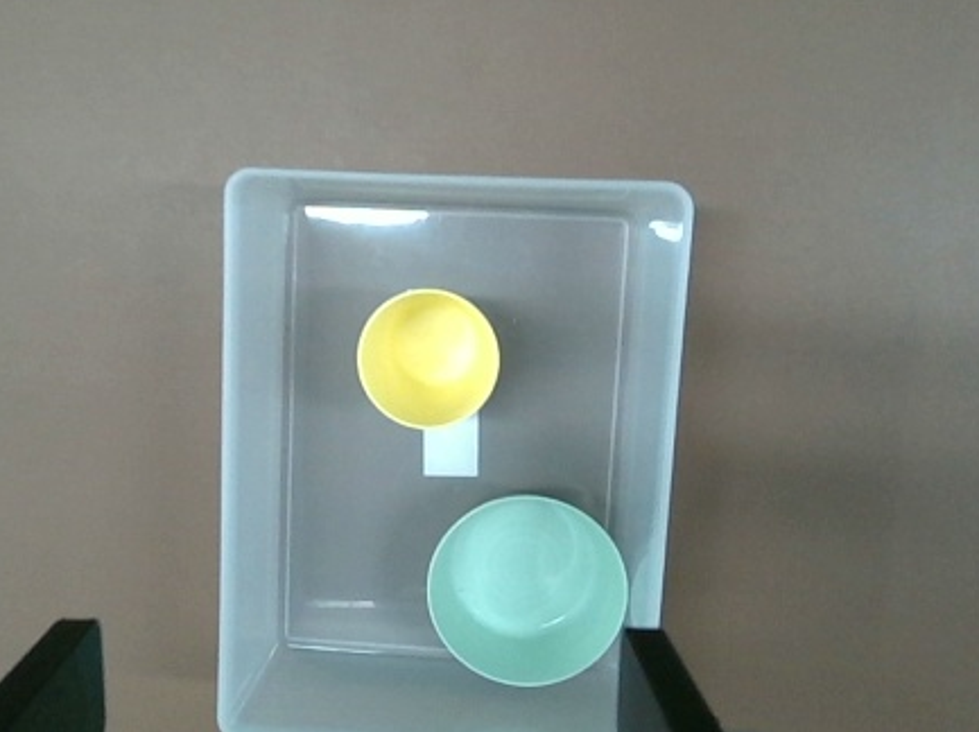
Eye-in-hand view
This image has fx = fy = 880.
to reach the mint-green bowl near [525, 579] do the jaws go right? Yes.
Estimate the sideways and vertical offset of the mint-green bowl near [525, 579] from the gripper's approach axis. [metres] 0.080 metres right, 0.125 metres down.
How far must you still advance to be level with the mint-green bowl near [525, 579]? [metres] About 0.399 metres.
